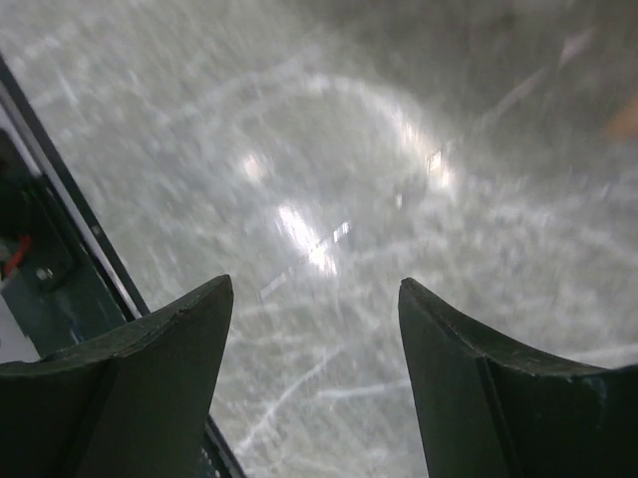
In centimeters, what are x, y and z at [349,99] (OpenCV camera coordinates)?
(1.9, -11.4, 32.3)

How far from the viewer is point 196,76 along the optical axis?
1.211 feet

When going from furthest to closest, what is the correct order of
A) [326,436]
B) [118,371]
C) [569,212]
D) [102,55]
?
[102,55], [326,436], [569,212], [118,371]

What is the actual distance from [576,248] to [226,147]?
0.964 feet

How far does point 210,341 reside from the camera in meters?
0.122

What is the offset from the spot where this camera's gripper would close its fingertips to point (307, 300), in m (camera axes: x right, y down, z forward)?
(-0.011, 0.035, 0.184)

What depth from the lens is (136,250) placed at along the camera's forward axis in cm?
39.0

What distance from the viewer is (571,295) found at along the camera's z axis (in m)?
0.273

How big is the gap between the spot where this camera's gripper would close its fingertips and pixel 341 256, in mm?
176

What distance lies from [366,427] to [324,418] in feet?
0.118

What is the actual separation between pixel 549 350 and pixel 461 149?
0.159 m

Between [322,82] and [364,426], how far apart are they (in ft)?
0.944

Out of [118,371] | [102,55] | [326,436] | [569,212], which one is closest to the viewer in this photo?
[118,371]

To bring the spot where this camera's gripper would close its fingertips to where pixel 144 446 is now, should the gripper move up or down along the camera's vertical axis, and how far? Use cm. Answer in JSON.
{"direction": "down", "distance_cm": 2.5}

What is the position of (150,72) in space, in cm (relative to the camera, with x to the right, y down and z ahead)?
(-17.5, -16.3, 38.6)

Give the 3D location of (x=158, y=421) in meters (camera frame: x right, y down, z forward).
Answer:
(-0.037, 0.041, 0.086)

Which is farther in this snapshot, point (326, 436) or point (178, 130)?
point (178, 130)

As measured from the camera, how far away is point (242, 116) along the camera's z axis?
13.91 inches

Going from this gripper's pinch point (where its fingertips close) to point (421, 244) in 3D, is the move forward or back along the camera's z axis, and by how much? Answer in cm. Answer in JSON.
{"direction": "forward", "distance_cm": 15.6}

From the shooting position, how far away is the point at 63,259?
15.99 inches

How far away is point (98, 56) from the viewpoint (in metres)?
0.407

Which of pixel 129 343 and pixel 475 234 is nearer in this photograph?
pixel 129 343

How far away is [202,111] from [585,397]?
0.379 meters

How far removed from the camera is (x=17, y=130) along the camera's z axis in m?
0.443

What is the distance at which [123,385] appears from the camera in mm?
71

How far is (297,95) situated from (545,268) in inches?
9.43

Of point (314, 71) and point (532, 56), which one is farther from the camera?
point (314, 71)
